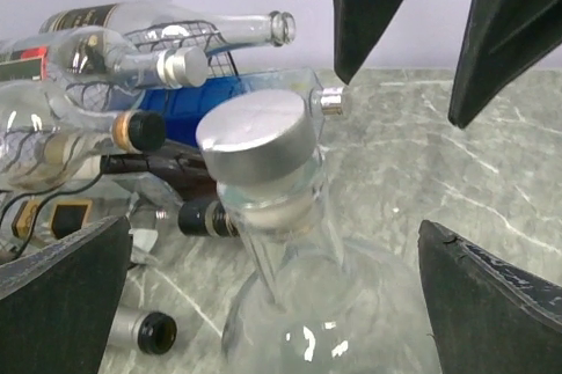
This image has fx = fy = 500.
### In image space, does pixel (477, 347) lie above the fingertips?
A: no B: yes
A

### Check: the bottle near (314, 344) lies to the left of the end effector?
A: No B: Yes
A

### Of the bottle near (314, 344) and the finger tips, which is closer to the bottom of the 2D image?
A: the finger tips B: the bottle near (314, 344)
B

